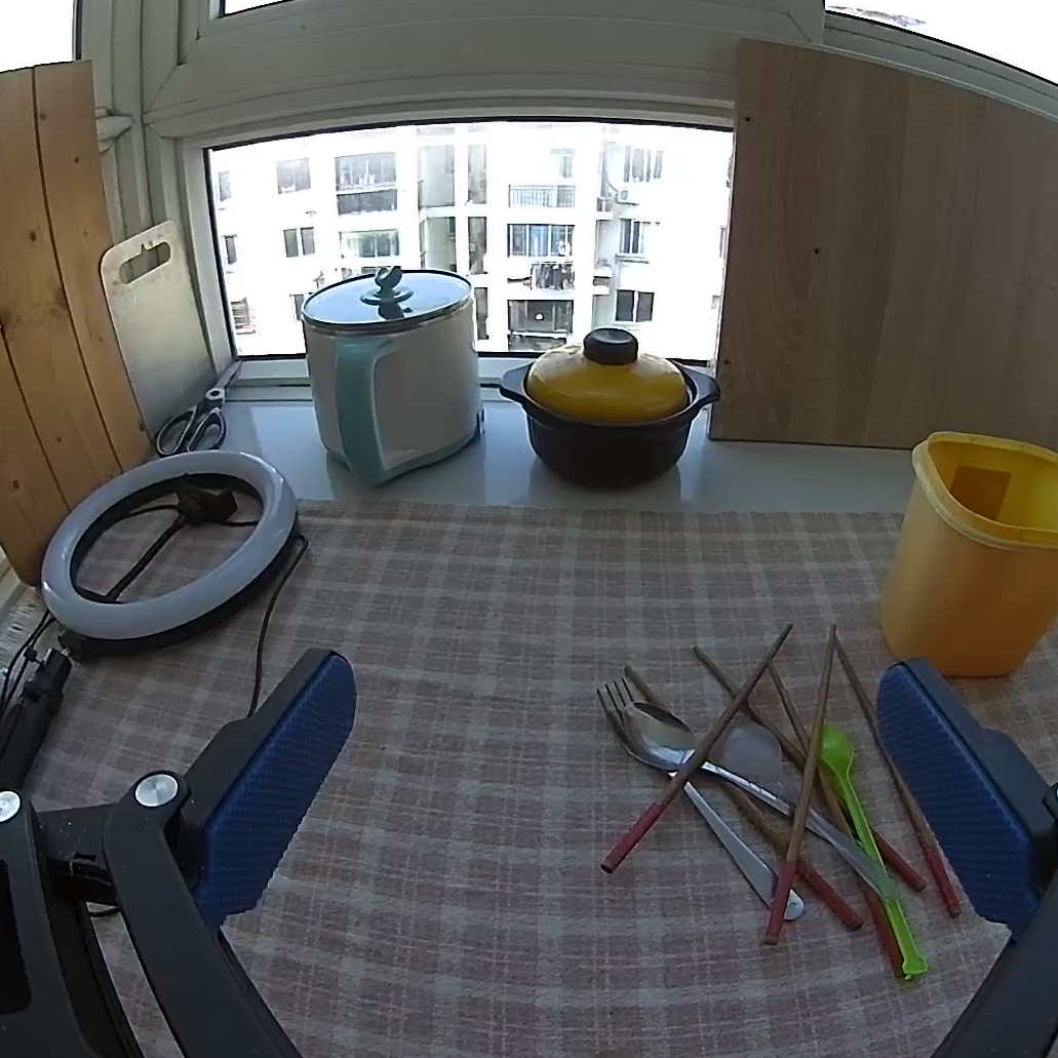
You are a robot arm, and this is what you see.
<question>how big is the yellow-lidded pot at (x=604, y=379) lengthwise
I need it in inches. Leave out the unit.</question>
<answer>5.5</answer>
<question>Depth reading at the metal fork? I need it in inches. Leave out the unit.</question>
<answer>14.7</answer>
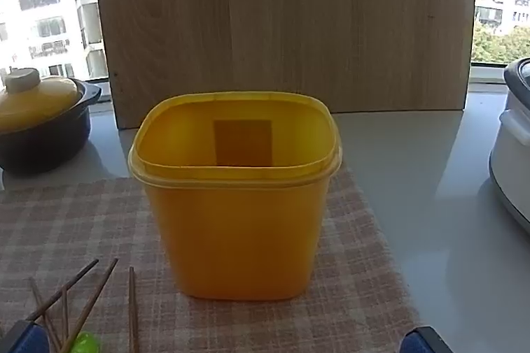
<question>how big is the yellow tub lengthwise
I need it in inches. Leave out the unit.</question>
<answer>6.7</answer>
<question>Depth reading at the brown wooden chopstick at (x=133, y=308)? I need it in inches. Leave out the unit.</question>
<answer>14.0</answer>
